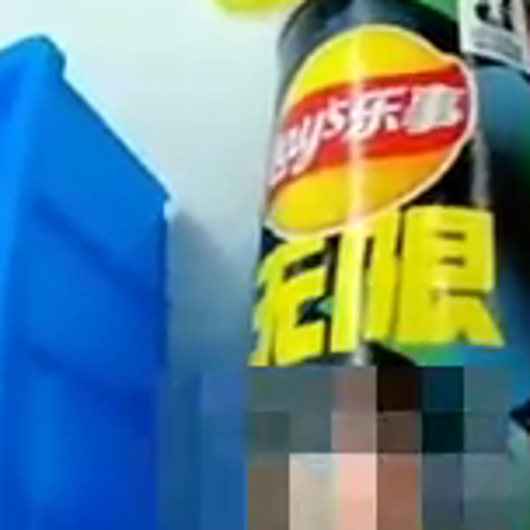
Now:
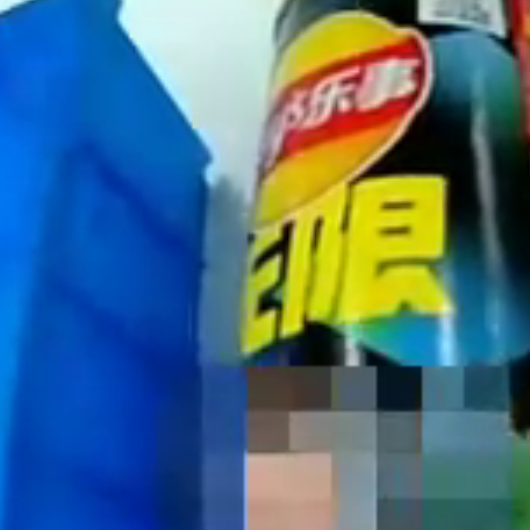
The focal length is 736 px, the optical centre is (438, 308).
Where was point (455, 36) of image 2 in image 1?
moved
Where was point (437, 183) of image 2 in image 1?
moved
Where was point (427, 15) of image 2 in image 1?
moved
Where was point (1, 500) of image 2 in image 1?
out of view
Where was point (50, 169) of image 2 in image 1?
[8, 231]
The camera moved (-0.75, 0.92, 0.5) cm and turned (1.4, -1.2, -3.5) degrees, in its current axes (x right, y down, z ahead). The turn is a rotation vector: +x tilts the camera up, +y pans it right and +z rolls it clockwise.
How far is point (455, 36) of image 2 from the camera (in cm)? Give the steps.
In image 1: it moved, so can't triangulate
Estimated depth: about 12.5 cm
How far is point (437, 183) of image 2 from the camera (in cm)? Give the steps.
In image 1: it moved, so can't triangulate
Estimated depth: about 11.0 cm
